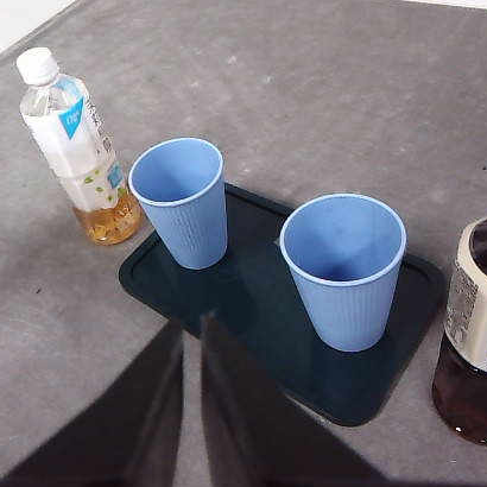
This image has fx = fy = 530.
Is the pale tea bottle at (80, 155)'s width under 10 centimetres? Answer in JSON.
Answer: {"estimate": true}
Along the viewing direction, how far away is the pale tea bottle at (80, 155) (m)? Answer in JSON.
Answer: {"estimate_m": 0.486}
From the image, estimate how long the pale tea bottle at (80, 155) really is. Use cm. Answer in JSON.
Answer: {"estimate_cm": 20.9}
